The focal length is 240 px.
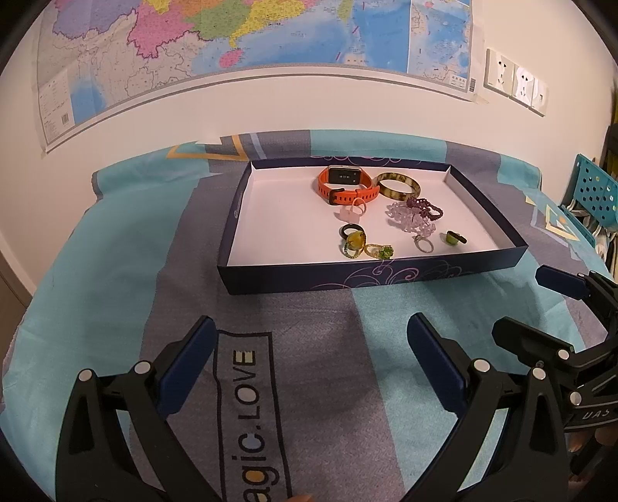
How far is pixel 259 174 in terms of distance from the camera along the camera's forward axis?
0.973 ft

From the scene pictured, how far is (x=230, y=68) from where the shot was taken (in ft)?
0.867

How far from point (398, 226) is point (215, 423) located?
0.236m

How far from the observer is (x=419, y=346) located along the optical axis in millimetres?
94

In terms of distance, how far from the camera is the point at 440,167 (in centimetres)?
30.7

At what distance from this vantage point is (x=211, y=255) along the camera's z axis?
0.205 metres

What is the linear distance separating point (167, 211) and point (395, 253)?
0.270m

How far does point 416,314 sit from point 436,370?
0.104 ft

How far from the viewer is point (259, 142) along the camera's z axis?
33.7 centimetres

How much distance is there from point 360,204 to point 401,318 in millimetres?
144

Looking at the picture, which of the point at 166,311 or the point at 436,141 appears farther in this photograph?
the point at 436,141

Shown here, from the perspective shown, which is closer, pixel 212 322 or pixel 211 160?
pixel 212 322

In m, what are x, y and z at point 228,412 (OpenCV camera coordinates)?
(-0.049, 0.097, 0.111)

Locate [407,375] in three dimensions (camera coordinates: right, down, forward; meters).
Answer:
(0.063, 0.082, 0.129)

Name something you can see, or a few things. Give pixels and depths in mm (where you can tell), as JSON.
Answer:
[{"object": "dark blue tray", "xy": [347, 276], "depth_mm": 171}, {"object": "mottled green bangle", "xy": [398, 187]}, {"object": "clear bead bracelet", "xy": [409, 220]}]

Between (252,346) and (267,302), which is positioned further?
(267,302)

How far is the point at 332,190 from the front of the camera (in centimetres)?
24.9

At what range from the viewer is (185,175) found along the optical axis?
13.65 inches
